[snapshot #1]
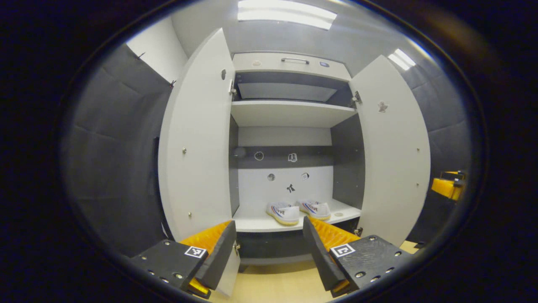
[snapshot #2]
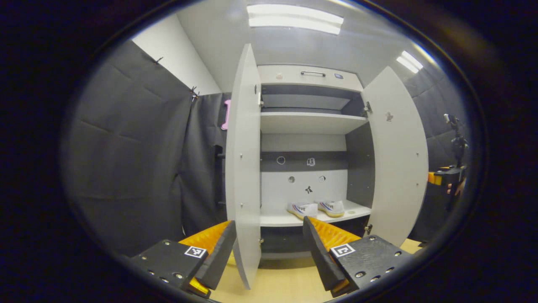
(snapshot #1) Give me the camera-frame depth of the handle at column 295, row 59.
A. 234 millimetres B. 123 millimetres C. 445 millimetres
C. 445 millimetres
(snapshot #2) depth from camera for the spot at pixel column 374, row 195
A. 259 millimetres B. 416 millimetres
B. 416 millimetres
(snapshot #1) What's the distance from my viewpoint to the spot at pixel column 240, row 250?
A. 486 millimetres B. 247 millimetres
A. 486 millimetres
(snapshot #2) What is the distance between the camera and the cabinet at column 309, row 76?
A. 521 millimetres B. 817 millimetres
A. 521 millimetres
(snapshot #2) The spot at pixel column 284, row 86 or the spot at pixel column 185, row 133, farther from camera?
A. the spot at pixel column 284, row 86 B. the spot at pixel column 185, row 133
B. the spot at pixel column 185, row 133
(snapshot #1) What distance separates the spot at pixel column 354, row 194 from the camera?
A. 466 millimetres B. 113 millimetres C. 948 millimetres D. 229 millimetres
A. 466 millimetres
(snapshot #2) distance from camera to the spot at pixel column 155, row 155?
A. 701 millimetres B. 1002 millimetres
A. 701 millimetres
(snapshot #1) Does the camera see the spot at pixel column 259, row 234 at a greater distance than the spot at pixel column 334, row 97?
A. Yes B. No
B. No
